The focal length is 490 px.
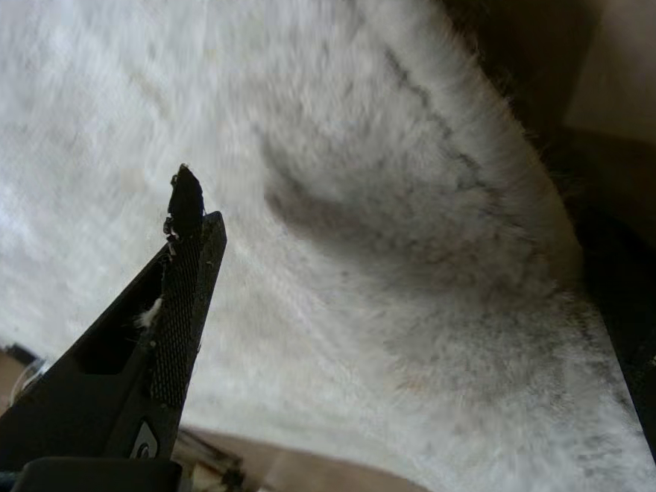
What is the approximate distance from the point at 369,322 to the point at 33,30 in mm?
173

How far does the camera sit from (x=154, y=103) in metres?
0.185

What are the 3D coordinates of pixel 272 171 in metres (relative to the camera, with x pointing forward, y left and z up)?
(0.170, 0.019, 0.026)

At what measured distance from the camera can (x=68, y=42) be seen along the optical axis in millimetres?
186

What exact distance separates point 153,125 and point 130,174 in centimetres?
3.1

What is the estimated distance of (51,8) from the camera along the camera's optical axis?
0.186m

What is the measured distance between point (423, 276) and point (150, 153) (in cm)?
12.0

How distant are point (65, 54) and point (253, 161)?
8.7cm

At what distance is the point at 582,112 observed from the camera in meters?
0.126

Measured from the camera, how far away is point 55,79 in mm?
204

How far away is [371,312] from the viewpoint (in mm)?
194

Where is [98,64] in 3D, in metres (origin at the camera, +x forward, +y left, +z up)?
(0.186, 0.084, 0.067)

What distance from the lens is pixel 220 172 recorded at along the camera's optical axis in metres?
0.186

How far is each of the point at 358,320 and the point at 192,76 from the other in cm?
11.0

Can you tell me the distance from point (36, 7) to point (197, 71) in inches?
3.09

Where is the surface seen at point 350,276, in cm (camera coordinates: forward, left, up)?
(18.6, -0.9, -1.2)

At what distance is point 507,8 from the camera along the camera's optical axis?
12.3cm

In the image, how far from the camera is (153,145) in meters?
0.198
